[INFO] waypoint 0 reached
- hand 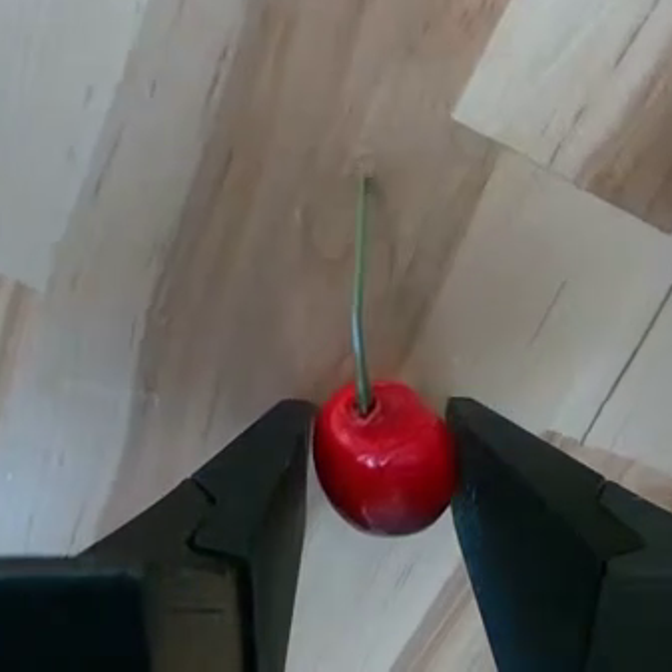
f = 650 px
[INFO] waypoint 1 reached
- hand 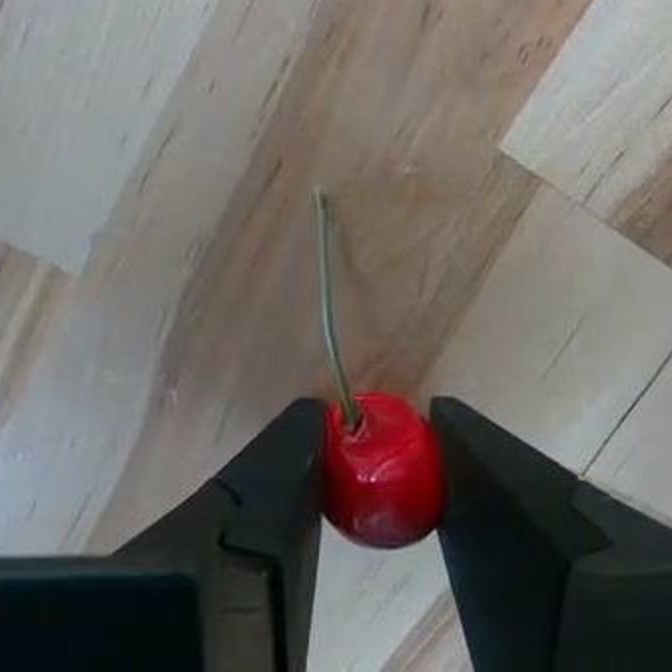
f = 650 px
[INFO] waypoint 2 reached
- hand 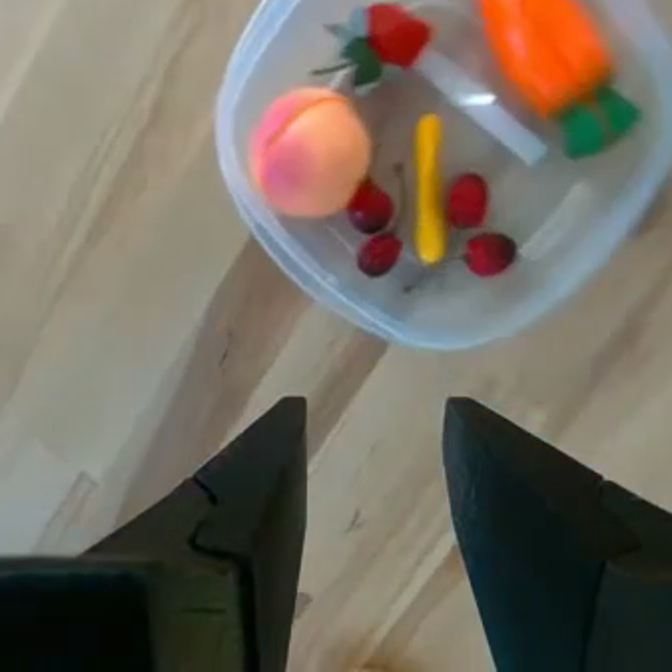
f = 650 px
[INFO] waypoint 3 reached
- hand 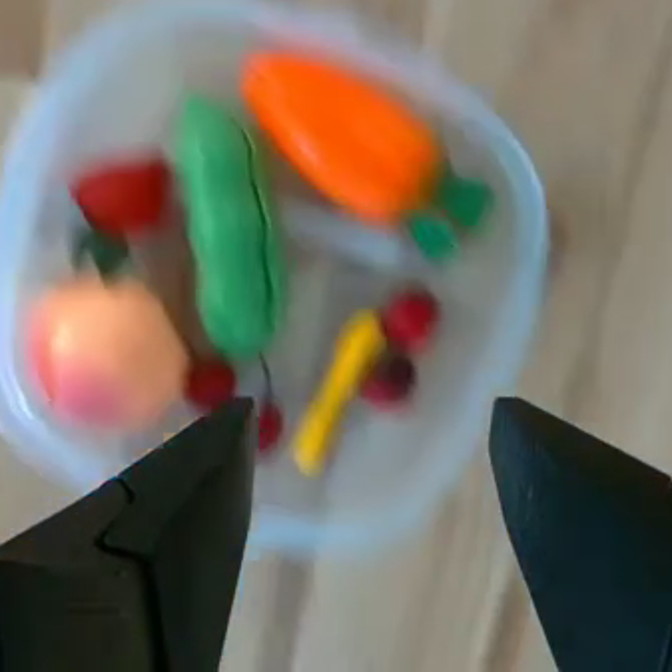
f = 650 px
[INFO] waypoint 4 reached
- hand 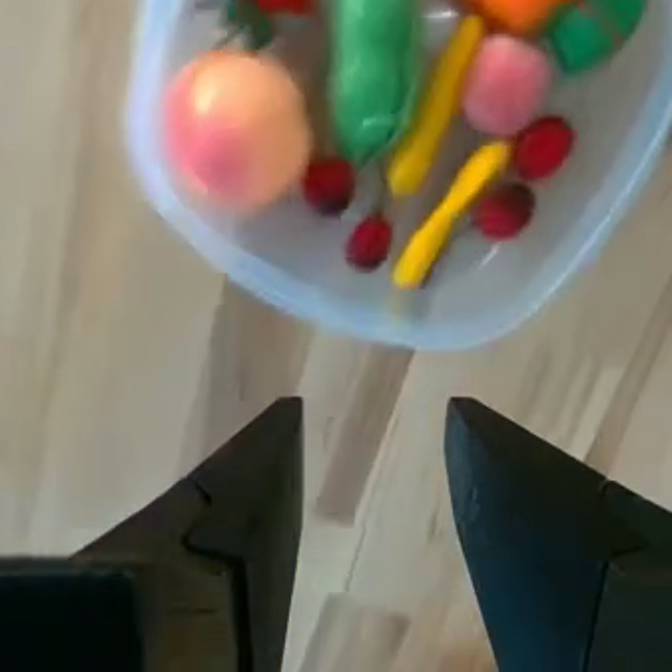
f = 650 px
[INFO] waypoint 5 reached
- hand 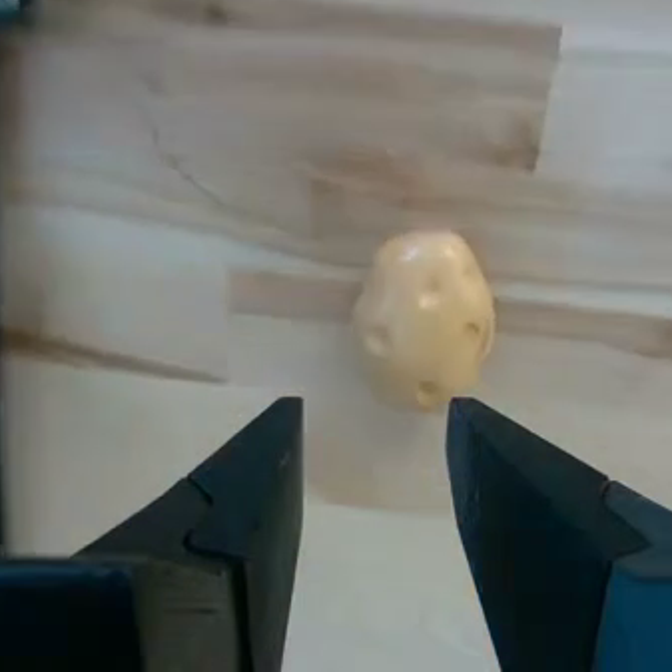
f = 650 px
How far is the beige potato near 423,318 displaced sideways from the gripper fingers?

18 mm right.

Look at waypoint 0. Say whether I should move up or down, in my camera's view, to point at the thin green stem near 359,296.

Up.

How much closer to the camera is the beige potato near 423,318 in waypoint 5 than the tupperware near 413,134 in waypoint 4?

39 mm.

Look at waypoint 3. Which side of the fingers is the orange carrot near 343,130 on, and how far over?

6 mm left.

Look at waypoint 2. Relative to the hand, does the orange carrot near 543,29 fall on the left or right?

Right.

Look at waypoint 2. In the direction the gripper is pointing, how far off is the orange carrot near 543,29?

182 mm.

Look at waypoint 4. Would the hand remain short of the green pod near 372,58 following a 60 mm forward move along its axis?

Yep.

